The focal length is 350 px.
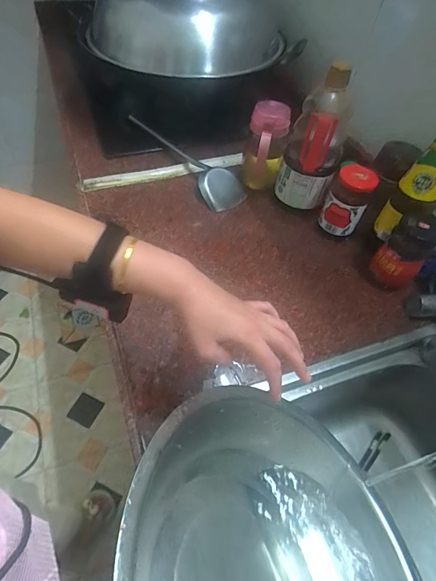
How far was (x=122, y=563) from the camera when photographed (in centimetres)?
22.8

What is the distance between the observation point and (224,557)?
1.213 ft

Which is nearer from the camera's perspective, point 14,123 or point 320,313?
point 320,313

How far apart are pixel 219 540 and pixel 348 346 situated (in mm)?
316

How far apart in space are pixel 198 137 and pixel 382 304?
2.273ft

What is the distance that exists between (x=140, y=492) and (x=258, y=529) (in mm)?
215

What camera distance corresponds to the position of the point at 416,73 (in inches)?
26.89

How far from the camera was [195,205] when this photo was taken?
2.328ft

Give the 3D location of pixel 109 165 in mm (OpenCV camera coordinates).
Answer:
(-240, -275, 759)

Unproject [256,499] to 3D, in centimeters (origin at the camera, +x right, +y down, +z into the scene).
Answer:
(4.6, 25.1, 42.6)

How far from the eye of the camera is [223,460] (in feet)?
1.348

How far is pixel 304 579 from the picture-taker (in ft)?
1.294

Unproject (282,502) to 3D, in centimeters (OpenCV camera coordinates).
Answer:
(7.7, 25.7, 43.2)

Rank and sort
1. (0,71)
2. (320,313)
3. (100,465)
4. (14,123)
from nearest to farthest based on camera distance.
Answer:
(320,313)
(100,465)
(0,71)
(14,123)

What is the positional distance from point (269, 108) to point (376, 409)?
0.599 m

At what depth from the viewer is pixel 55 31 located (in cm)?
110.3

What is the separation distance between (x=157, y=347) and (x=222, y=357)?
0.640 ft

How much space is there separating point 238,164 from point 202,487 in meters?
0.671

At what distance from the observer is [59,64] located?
1.115 metres

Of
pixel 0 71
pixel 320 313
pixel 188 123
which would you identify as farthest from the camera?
pixel 0 71

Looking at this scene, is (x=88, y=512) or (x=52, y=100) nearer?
(x=88, y=512)

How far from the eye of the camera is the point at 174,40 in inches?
26.60

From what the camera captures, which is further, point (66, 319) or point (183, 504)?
point (66, 319)
